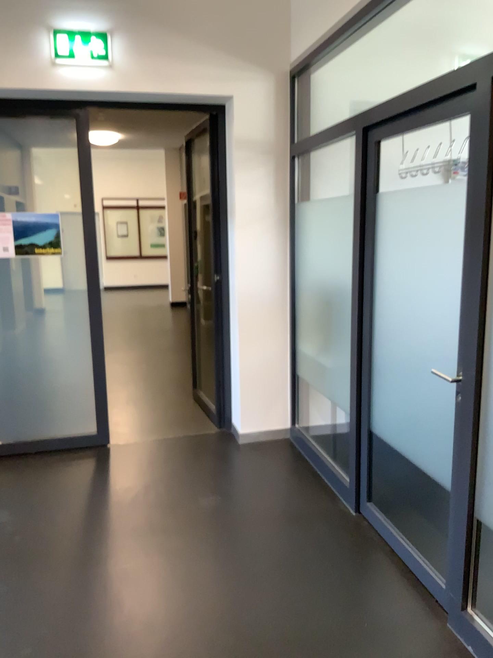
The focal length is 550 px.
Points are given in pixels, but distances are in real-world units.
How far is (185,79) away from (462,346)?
102 inches

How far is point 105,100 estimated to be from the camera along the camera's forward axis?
3.54 meters

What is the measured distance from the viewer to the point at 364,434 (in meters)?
3.00

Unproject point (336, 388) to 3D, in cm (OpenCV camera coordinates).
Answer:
(60, 44, 364)

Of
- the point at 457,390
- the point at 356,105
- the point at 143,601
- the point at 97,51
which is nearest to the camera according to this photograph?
the point at 457,390

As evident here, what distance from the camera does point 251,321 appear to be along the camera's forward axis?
3.98m

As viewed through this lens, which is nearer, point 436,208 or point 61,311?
point 436,208

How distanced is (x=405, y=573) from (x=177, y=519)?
1.22m

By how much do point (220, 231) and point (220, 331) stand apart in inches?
30.6

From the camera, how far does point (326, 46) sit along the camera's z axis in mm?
3135

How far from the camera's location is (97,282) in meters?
3.94

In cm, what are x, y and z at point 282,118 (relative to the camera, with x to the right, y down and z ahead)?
(25, -139, 378)

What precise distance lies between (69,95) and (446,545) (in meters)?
3.23

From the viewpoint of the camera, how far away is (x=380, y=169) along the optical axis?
284 centimetres

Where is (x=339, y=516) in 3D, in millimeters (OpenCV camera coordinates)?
(518, 1080, 3055)

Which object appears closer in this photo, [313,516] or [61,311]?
[313,516]

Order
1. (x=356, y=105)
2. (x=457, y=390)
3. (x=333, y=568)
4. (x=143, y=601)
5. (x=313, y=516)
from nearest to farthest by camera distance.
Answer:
(x=457, y=390) < (x=143, y=601) < (x=333, y=568) < (x=313, y=516) < (x=356, y=105)

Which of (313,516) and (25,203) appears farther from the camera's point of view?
(25,203)

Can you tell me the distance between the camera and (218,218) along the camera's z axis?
413cm

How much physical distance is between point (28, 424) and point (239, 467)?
1583 millimetres

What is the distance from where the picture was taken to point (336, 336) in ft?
12.3

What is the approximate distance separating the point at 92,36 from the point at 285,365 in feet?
8.29

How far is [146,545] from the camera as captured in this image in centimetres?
280
